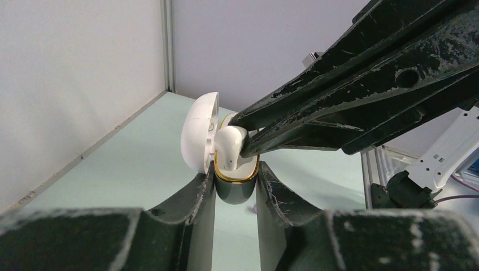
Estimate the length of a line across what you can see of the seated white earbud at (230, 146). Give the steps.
Real size ≈ 1.4 cm
Edge pixels: (214, 142), (240, 150)
Size in pixels = √((240 − 214)² + (150 − 142)²) = 27 px
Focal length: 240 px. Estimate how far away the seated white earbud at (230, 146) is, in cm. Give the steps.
Depth = focal length × real size ÷ size in pixels = 240 × 1.4 ÷ 27 = 12.4 cm
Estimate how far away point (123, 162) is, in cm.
61.7
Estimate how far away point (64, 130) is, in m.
0.557
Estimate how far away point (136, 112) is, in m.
0.794
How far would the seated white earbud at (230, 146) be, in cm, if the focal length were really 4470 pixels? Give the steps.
Depth = focal length × real size ÷ size in pixels = 4470 × 1.4 ÷ 27 = 231.8 cm
